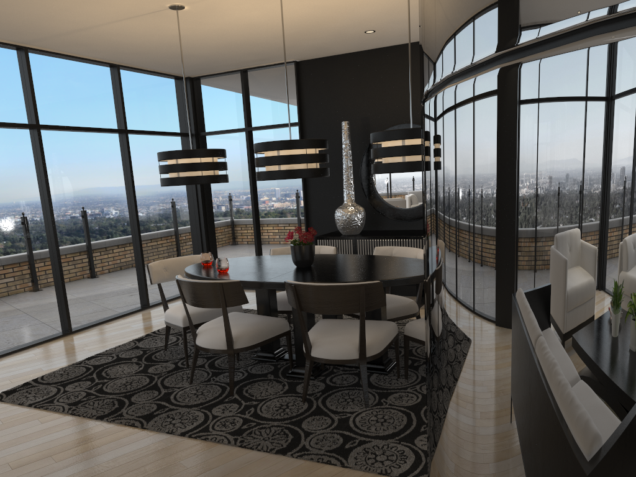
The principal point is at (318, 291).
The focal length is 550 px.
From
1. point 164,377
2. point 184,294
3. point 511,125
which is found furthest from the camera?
point 164,377

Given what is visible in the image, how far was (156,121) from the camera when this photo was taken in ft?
21.6

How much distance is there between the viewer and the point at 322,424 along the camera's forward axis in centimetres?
318

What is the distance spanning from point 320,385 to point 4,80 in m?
3.94

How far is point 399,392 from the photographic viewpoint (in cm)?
356

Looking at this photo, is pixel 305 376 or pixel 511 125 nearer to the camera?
pixel 511 125

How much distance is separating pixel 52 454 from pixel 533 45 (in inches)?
133

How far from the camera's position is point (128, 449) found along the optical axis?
3054 millimetres

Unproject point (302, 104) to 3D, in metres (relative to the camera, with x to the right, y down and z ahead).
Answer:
(-0.18, -2.19, 6.43)

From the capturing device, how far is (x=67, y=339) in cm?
539

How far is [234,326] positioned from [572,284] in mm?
3665

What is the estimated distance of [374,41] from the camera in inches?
221

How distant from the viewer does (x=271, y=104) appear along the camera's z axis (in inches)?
260

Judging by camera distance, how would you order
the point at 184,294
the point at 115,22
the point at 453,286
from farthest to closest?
1. the point at 115,22
2. the point at 184,294
3. the point at 453,286

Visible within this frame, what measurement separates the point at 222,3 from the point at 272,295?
7.33 feet

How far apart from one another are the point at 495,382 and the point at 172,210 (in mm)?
6935

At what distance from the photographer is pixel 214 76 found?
6.86m

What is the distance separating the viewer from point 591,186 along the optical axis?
23cm

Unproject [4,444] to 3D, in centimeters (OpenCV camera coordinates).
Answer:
(-184, 90, 321)

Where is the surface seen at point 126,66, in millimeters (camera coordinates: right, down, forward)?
(-2116, -2484, 6056)

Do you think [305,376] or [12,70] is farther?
[12,70]

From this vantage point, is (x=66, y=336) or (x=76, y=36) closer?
(x=76, y=36)

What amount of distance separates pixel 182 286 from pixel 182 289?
32 mm
